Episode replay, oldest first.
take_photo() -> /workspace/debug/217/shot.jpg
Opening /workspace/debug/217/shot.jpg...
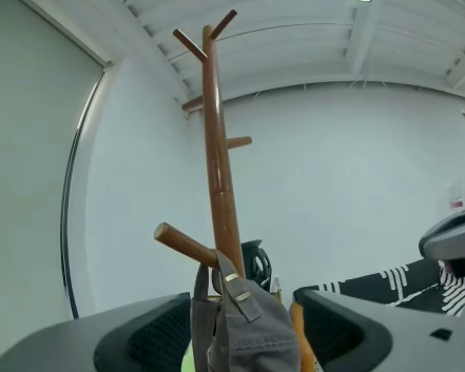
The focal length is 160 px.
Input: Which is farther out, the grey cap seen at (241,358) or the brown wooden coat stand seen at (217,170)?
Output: The brown wooden coat stand sits farther back.
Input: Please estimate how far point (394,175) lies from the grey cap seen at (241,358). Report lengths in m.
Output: The distance is about 1.96m.
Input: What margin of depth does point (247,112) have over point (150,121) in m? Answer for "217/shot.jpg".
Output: 0.54m, approximately.
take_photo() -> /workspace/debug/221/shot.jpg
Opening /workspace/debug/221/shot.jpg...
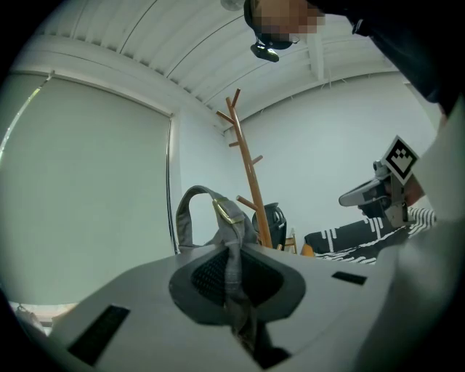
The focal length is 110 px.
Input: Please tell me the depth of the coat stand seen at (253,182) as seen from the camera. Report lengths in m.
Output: It's 0.39m away.
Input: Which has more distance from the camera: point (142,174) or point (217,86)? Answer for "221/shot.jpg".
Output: It would be point (217,86).
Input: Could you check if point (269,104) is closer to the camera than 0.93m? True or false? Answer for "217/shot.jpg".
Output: False.
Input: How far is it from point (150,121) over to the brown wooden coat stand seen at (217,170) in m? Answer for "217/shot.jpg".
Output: I get 1.35m.
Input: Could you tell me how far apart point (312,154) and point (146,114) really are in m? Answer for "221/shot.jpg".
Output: I'd say 2.27m.
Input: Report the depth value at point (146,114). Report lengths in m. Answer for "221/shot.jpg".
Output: 1.02m from the camera.
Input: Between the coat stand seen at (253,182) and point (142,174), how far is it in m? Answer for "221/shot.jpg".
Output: Around 1.12m, point to point.
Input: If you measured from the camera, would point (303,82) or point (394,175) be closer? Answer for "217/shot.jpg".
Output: Point (394,175) is in front.
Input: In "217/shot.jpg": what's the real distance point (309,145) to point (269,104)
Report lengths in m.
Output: 0.68m
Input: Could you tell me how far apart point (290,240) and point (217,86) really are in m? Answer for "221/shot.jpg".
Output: Somewhere around 2.43m.
